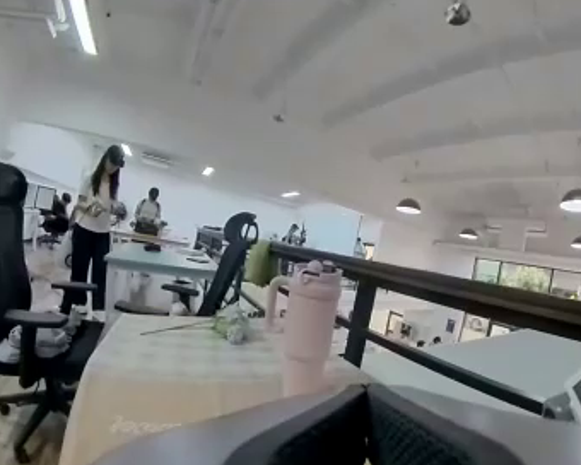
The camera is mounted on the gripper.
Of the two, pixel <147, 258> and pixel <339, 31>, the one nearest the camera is pixel <147, 258>.
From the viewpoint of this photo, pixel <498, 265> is 4.86 m away.
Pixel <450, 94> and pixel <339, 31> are 1.87 m apart.
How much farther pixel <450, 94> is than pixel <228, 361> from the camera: 2.62 m.
